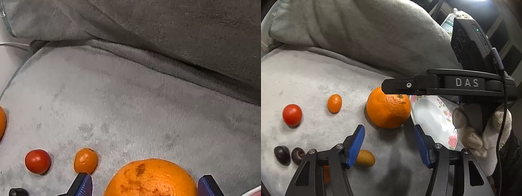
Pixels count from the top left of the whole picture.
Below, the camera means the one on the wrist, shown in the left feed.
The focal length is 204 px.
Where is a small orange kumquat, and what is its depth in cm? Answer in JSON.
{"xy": [85, 160], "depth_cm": 19.1}
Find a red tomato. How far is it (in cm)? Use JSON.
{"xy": [37, 161], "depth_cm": 21.0}
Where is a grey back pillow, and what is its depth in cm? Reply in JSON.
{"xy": [208, 0], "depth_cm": 9.6}
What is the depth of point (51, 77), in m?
0.29
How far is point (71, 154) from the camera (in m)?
0.22
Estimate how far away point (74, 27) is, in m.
0.26
